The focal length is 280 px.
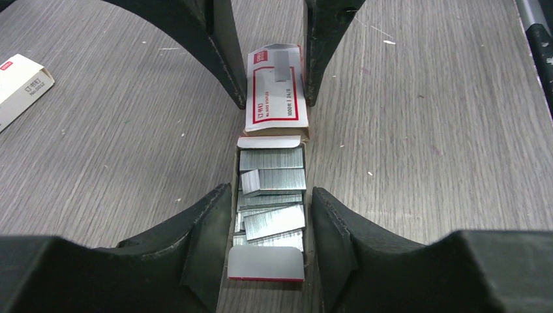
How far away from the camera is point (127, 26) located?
0.241 m

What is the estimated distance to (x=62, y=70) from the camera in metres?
0.221

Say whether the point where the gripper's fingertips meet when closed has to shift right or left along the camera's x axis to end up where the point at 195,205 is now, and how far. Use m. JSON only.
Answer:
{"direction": "left", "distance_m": 0.029}

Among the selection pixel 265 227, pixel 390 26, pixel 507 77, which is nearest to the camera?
pixel 265 227

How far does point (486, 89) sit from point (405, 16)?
0.086 meters

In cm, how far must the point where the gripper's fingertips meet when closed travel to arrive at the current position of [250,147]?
2.8

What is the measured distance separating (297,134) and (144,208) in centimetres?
9.8

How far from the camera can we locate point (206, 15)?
10.9 cm

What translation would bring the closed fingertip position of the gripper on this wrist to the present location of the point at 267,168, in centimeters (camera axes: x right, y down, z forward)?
(-0.2, -1.2, 0.2)

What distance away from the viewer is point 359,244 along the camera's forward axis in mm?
71

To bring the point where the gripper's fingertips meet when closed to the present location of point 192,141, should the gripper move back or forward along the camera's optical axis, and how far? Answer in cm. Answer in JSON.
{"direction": "forward", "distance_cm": 3.2}

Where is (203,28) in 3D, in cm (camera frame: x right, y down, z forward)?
(-2.8, -5.1, 10.9)

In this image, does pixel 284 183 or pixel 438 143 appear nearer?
pixel 284 183

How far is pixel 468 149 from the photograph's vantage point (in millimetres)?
165

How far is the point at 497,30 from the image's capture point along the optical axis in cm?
21.0

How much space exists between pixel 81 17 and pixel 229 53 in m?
0.205

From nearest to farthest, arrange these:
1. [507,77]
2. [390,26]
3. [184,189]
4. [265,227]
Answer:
1. [265,227]
2. [184,189]
3. [507,77]
4. [390,26]

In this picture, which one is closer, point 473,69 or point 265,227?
point 265,227

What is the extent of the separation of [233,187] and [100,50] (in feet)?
0.568

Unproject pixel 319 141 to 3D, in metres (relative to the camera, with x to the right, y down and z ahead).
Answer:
(0.027, -0.010, 0.175)

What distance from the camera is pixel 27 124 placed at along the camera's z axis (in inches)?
7.75

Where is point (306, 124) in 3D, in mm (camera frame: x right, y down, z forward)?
(17, -19, 159)

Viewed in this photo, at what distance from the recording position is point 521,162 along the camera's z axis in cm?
15.9

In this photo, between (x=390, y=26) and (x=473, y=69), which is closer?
(x=473, y=69)

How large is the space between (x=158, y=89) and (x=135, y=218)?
0.096m

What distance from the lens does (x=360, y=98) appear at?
7.42 inches

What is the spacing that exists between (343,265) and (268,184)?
0.240ft
